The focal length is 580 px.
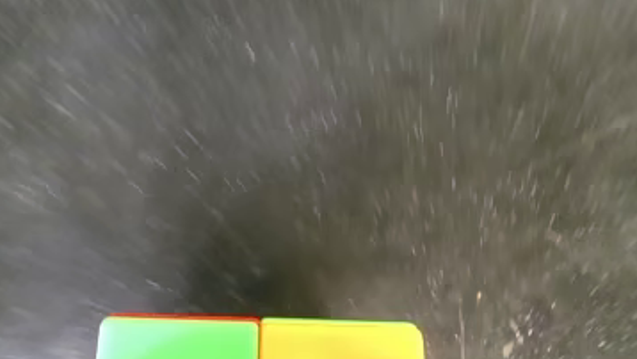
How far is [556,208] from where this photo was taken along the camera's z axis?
169 mm

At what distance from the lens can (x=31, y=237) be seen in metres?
0.147

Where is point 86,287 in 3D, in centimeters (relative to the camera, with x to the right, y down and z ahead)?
(-6.1, 2.8, 14.6)

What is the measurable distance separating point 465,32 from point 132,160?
10.2 centimetres

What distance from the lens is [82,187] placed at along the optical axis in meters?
0.152

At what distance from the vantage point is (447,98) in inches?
6.76

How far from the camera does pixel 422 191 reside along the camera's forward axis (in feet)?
0.540

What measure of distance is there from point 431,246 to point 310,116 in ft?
0.160

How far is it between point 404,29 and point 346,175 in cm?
4.7

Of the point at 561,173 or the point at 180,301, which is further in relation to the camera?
the point at 561,173

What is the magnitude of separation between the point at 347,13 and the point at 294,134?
0.040 m

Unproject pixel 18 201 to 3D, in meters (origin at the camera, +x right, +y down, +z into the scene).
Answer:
(-0.080, 0.006, 0.148)

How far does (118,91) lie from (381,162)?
0.076 m

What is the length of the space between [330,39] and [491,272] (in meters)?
0.079

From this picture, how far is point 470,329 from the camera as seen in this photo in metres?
0.158

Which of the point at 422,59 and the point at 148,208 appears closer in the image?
the point at 148,208

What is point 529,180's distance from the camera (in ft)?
0.556

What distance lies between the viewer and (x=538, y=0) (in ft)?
0.599

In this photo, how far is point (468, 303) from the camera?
159 mm

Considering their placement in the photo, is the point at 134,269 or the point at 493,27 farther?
the point at 493,27

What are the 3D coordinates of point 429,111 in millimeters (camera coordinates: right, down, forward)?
(31, -19, 170)
